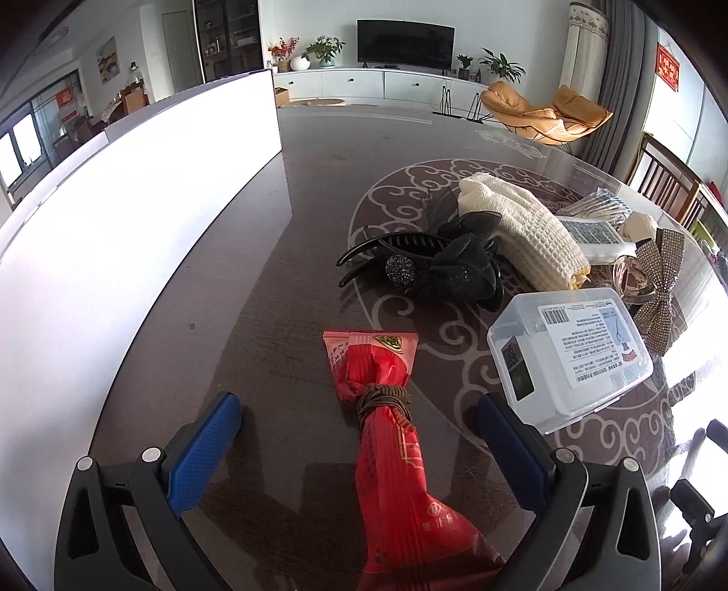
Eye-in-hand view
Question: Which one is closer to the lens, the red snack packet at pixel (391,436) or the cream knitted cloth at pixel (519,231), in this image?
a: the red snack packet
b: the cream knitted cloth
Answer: a

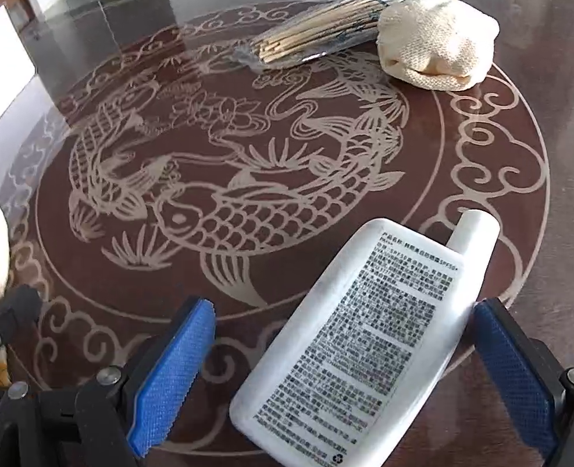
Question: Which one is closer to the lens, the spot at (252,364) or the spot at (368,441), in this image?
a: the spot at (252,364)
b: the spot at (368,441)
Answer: b

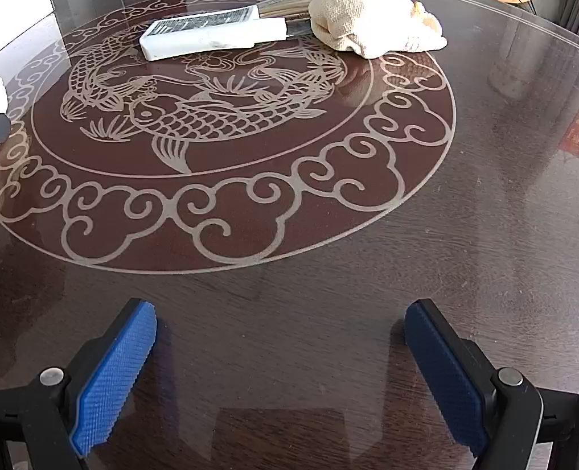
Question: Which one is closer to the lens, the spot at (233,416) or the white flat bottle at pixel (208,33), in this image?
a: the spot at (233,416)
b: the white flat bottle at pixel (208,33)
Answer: a

